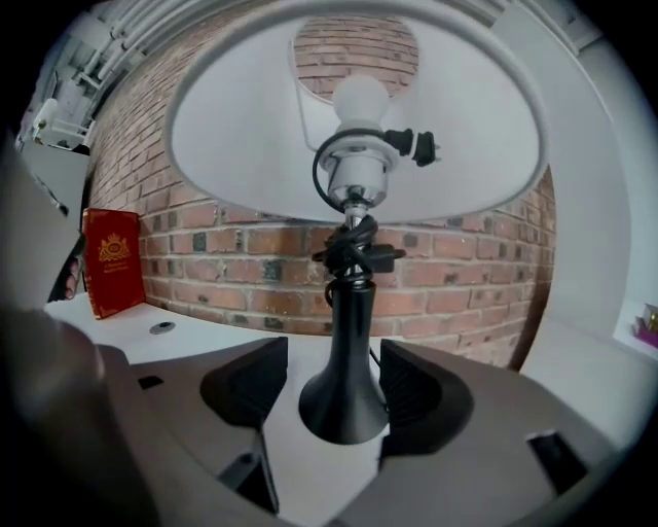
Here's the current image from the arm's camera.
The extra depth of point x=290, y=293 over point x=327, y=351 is 4.8 cm.
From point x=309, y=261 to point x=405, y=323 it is 23.0 cm.
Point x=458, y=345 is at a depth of 30.1 cm.
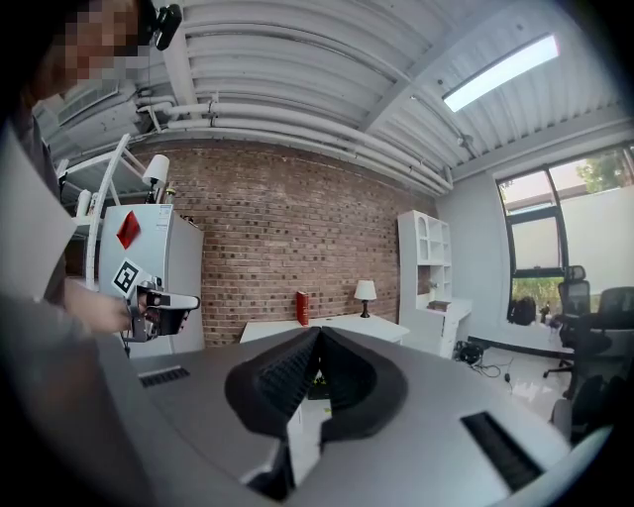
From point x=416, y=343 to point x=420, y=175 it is 220.9 cm.
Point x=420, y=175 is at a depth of 176.2 cm.
